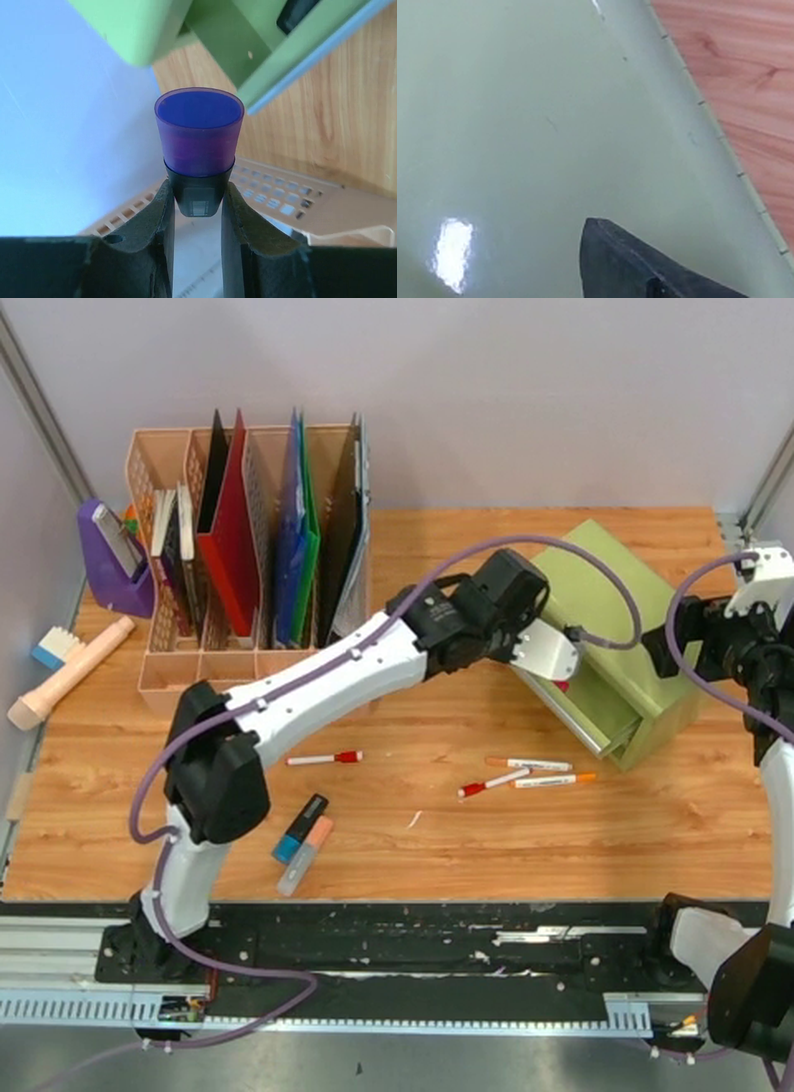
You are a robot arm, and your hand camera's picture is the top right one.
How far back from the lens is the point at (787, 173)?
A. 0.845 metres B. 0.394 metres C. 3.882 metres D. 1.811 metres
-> B
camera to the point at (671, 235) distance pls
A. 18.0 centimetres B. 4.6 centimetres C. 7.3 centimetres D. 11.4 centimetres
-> A
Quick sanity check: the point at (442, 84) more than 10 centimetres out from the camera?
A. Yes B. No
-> A
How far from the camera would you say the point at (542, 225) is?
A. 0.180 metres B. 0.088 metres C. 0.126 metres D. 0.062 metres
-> A
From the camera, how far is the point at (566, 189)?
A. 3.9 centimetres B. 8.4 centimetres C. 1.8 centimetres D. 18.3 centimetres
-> D
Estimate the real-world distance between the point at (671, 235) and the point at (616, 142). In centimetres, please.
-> 2.8 centimetres
